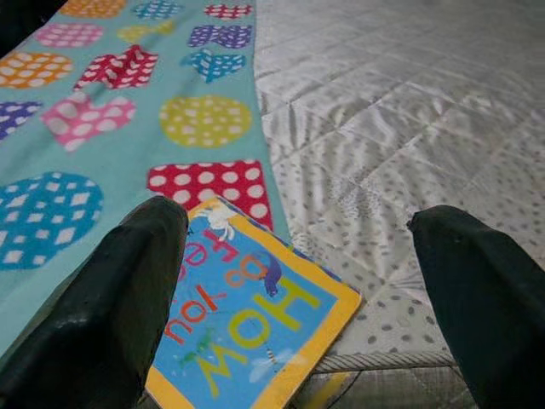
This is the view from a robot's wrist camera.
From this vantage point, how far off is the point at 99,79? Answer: 56.0 centimeters
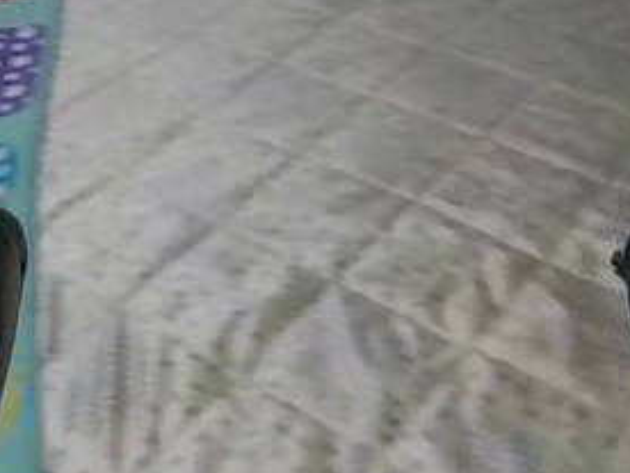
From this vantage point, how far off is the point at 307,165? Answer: 68.2 centimeters
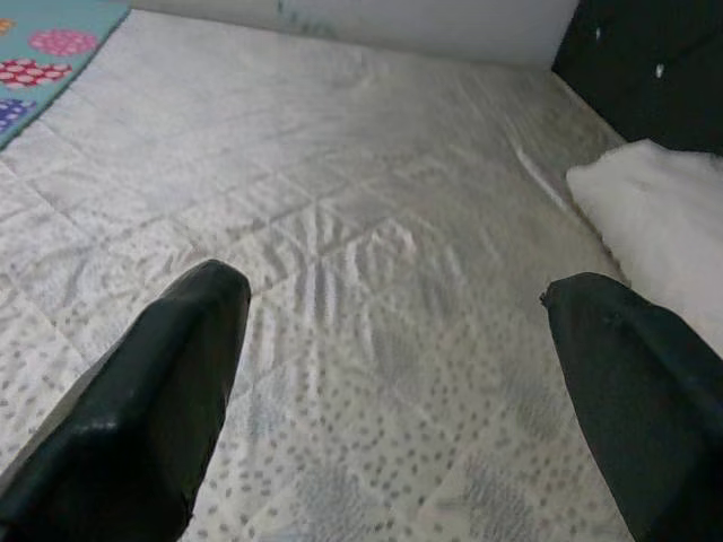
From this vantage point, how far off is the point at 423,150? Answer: 91.3 centimeters
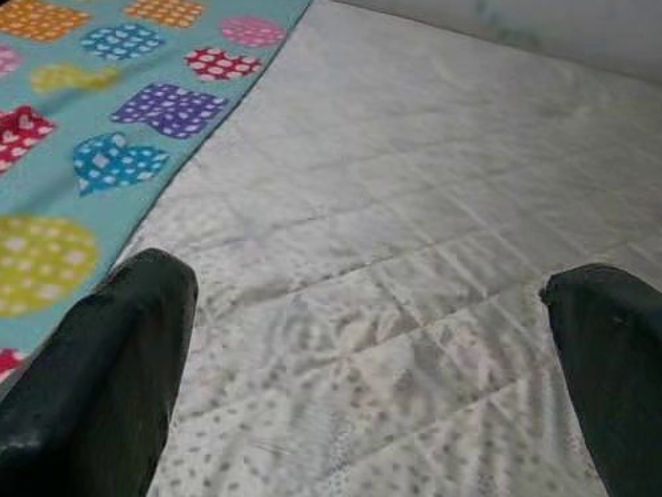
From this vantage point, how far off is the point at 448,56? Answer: 112.1 centimeters
